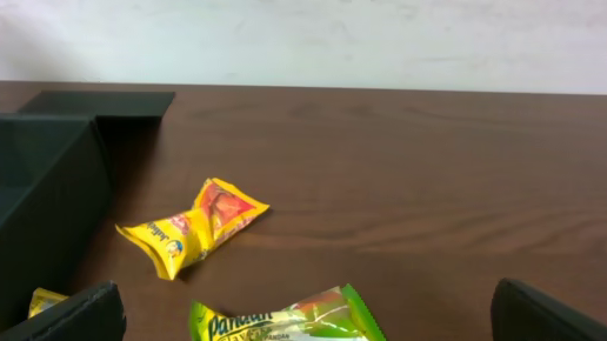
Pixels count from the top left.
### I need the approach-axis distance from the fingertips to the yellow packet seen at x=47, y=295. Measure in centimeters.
12.2 cm

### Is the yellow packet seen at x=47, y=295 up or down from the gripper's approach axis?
down

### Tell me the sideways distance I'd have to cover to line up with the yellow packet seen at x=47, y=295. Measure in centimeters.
left: 17.0 cm

